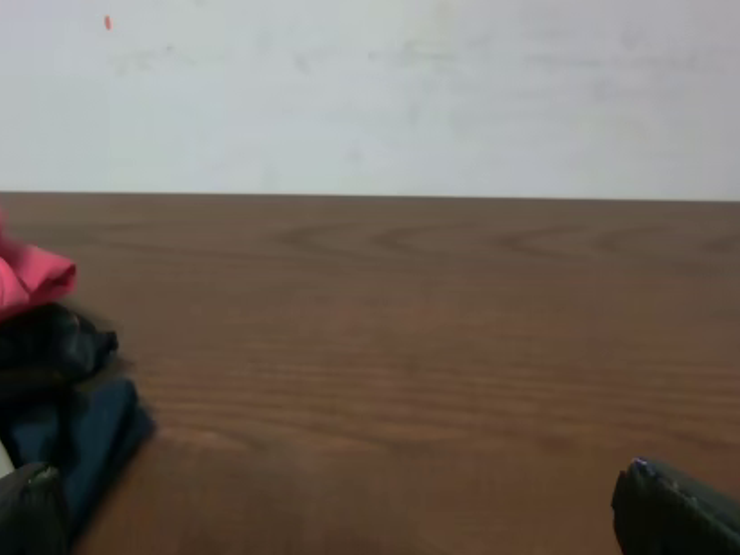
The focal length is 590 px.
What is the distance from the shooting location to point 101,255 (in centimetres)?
48.5

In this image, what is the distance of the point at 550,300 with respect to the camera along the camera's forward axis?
453 mm

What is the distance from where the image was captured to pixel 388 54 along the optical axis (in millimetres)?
543

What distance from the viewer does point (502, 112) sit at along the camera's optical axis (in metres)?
0.575

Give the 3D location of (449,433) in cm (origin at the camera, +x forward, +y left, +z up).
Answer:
(32.9, -4.5, -8.8)

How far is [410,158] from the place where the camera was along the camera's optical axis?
593 mm

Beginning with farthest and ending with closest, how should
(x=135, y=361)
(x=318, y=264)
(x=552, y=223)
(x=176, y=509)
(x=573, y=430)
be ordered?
(x=552, y=223), (x=318, y=264), (x=135, y=361), (x=573, y=430), (x=176, y=509)

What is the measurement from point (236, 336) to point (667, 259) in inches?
14.74

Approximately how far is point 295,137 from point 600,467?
406 mm

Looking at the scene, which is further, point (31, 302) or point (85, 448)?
point (31, 302)

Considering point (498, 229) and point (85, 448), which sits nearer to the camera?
point (85, 448)

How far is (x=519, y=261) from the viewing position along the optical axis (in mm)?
504

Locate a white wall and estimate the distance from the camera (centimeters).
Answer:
(484, 70), 55.5 centimeters

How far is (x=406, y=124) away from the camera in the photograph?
0.576 metres

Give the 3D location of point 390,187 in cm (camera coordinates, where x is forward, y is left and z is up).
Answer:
(60.7, -2.1, 9.3)

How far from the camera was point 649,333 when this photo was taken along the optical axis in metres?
0.421

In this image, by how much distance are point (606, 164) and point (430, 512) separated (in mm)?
450

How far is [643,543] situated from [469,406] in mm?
262
